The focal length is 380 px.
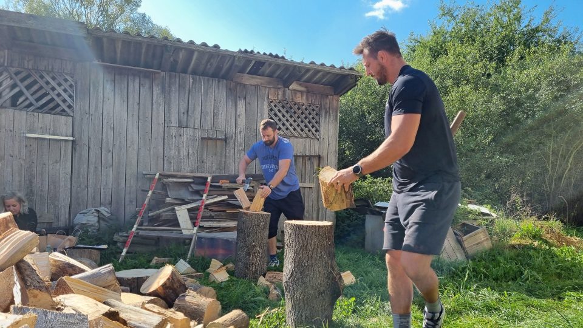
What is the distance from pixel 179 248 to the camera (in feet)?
18.5

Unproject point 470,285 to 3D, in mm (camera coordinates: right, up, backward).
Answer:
(1898, -1282, -4000)

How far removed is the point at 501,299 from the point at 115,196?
5.63 m

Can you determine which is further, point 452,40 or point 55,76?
point 452,40

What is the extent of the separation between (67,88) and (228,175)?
2881 mm

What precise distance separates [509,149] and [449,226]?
33.6 feet

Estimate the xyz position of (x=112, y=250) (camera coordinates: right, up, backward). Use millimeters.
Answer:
(-2540, -1225, -5352)

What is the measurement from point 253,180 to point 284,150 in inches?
83.8

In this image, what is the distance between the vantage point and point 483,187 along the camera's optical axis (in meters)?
10.1

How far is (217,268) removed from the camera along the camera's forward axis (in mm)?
4555

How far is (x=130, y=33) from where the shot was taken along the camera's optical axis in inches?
219

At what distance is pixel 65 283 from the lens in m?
2.54

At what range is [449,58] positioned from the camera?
14.1 meters

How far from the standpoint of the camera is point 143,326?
2.26 meters

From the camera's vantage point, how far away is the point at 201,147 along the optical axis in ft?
22.4

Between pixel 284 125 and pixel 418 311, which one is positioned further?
pixel 284 125

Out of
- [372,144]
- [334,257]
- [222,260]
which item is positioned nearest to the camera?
[334,257]

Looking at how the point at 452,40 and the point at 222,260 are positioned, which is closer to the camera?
the point at 222,260

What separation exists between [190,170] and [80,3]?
15756 millimetres

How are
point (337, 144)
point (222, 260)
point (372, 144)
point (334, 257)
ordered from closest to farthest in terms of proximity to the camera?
point (334, 257) → point (222, 260) → point (337, 144) → point (372, 144)

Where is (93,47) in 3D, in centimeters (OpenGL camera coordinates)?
(-306, 180, -584)

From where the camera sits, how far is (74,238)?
17.3ft

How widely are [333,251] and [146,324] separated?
1480mm
